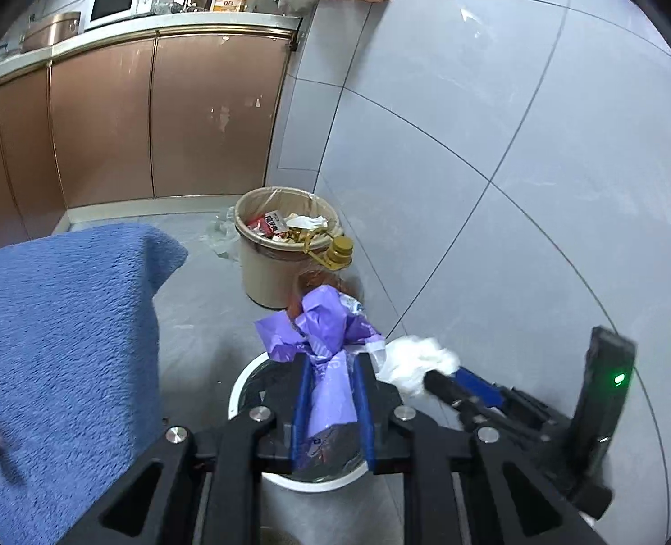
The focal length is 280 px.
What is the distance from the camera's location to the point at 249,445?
63 millimetres

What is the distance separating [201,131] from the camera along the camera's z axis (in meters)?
0.793

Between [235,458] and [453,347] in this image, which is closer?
[235,458]

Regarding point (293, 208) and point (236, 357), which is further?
point (293, 208)

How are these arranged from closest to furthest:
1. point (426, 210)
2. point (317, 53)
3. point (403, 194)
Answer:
point (426, 210) → point (403, 194) → point (317, 53)

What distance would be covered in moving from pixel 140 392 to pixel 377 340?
0.646ft

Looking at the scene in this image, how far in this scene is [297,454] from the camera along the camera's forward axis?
6.7cm

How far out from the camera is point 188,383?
577 mm

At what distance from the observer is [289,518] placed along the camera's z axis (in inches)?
16.26

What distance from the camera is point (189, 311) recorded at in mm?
721

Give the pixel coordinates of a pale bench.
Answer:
(164, 25)

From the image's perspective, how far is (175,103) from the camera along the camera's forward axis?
2.232ft

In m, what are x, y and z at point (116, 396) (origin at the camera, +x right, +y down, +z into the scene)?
(-0.165, 0.091, 0.144)

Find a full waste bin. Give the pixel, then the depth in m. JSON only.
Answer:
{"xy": [281, 246], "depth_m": 0.598}

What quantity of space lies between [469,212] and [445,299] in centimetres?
13.5

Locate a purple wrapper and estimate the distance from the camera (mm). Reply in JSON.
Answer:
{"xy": [324, 326], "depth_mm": 124}

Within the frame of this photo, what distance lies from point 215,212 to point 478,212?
100.4 centimetres

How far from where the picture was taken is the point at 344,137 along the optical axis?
698 millimetres

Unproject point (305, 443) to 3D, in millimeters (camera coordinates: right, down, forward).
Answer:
(-10, 59, 82)

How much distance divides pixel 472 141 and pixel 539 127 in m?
0.111
